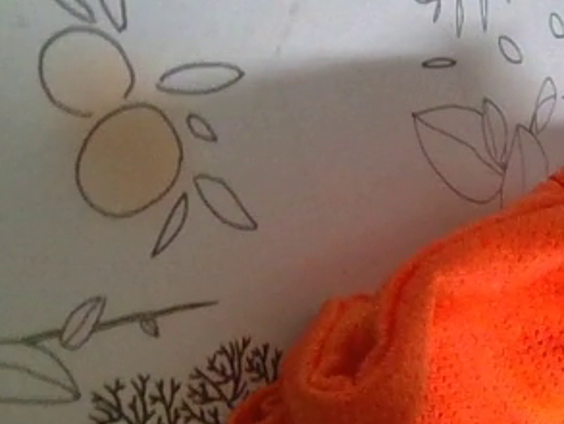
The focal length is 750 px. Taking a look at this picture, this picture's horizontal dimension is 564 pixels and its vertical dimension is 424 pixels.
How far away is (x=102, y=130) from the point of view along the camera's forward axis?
79mm

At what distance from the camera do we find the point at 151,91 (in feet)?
0.269

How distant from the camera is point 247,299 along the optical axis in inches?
3.66

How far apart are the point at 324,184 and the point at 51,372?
0.134 feet

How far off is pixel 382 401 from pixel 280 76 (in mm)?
41

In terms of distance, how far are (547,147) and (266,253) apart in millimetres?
66

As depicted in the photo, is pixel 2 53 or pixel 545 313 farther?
pixel 545 313

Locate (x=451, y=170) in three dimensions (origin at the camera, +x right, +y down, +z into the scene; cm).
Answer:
(2.7, -0.6, 11.6)

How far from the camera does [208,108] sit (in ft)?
0.285

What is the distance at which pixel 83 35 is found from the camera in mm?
77

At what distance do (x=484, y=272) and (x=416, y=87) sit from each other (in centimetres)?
3.0

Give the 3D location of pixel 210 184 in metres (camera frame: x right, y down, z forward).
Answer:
(-0.008, -0.003, 0.088)

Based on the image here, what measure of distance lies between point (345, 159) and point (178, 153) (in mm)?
26

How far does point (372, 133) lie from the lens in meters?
0.104

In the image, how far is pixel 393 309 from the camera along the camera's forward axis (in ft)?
0.301

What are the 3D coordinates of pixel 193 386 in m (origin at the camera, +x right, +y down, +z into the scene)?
(-0.010, 0.021, 0.089)

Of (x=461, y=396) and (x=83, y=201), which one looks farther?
(x=461, y=396)

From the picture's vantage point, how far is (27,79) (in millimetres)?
74

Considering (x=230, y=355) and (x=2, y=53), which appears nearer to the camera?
(x=2, y=53)

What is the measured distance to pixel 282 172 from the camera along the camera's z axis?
9.4 cm
